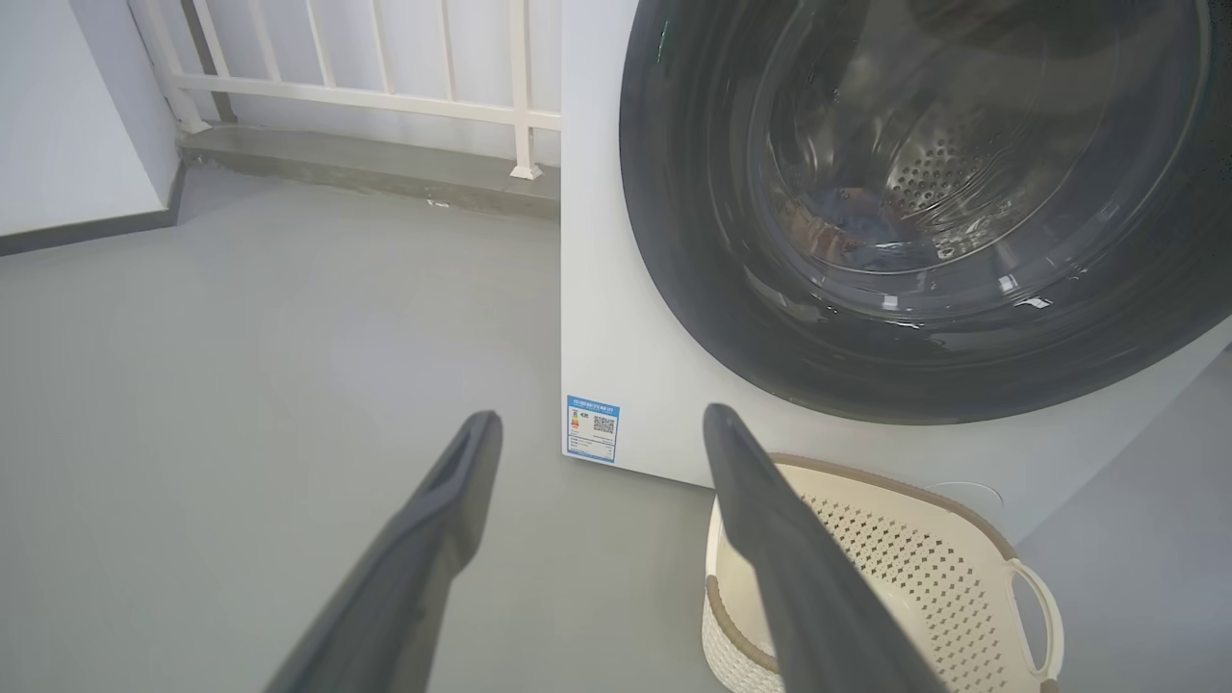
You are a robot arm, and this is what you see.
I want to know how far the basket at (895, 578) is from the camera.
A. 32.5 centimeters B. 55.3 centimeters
B. 55.3 centimeters
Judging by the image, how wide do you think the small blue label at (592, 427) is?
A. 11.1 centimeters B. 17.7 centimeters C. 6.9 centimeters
C. 6.9 centimeters
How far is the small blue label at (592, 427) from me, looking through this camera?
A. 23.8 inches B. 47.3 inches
A. 23.8 inches
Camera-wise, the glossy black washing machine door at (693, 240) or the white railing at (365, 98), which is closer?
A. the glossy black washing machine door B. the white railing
A. the glossy black washing machine door
